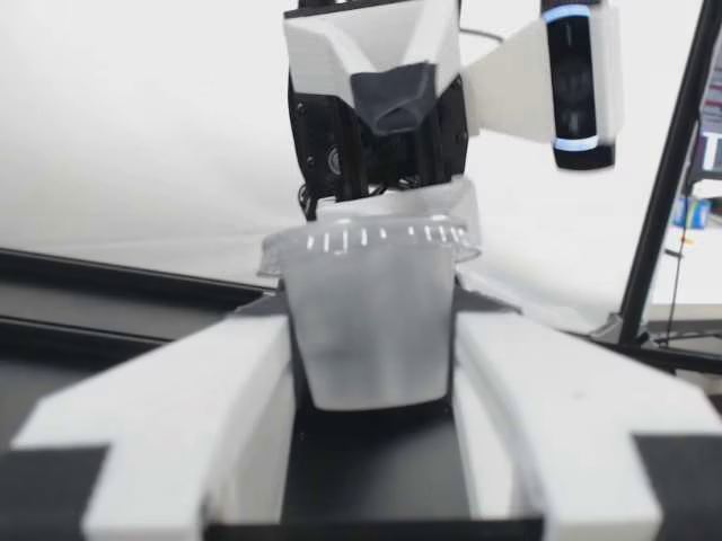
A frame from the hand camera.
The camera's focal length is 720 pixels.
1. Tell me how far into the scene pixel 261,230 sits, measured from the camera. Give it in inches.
About 34.2 in.
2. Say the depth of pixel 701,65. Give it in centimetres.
About 66.6 cm.
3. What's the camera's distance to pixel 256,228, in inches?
About 34.1 in.
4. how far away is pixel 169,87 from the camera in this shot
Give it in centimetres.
About 81.5 cm.
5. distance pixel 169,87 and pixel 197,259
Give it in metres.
About 0.205 m.
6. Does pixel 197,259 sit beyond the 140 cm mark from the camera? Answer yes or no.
No.
